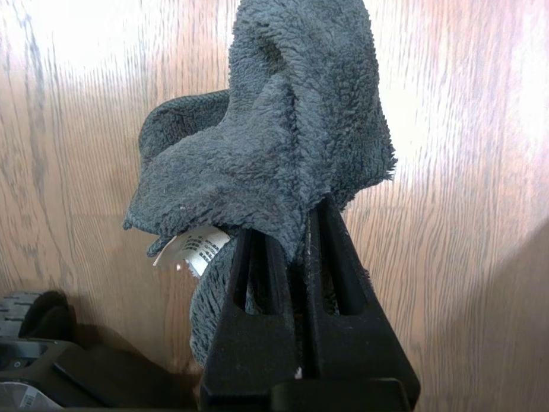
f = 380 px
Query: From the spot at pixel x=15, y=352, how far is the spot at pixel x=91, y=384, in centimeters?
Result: about 10.2 cm
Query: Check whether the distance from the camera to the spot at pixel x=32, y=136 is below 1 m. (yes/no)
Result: yes
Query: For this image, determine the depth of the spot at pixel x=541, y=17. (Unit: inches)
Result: about 21.6 in
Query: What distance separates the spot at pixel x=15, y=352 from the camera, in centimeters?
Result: about 40.0 cm
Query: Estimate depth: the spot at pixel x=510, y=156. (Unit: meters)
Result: about 0.575 m
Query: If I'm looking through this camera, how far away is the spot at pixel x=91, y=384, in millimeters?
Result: about 377 mm
